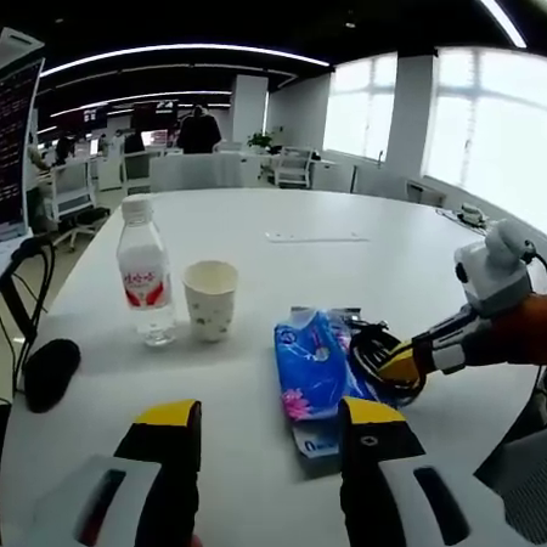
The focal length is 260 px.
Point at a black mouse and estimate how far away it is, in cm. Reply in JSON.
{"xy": [58, 357], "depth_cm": 21.9}
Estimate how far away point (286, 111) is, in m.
5.132
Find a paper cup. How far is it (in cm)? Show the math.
Position in the image: (209, 280)
Edges: (210, 260), (210, 340)
Span in the image = 340 - 260 = 80 px
True span ~ 9.7 cm
Depth = focal length * true span / span in the image = 260 * 9.7 / 80 = 31.5 cm
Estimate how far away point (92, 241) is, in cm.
52.6
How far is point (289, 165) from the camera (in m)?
3.194
